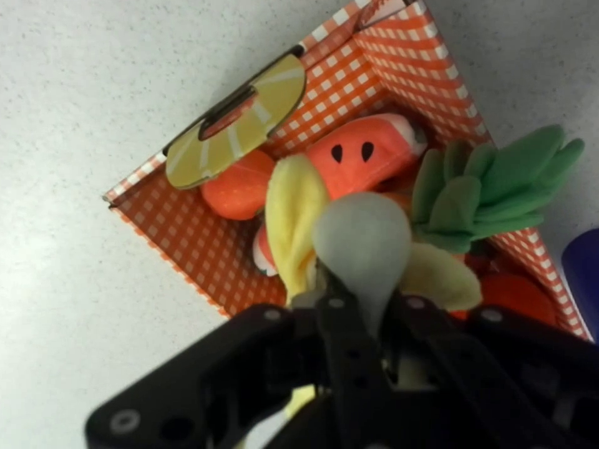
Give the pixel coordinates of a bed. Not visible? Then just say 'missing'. missing
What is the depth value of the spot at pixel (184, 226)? 11.0 in
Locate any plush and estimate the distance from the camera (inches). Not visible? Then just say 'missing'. (294, 212), 7.1 in
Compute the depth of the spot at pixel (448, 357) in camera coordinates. 3.9 in
